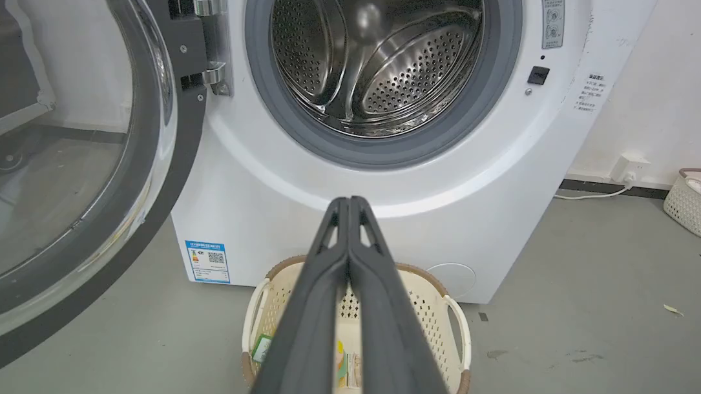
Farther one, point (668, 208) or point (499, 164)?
Point (668, 208).
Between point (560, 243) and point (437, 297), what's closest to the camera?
Point (437, 297).
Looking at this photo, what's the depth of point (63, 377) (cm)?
48.6 cm.
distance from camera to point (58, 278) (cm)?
23.3 cm.
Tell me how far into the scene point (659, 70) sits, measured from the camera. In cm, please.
86.4 cm.
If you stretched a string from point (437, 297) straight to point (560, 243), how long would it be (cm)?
57.8 cm.
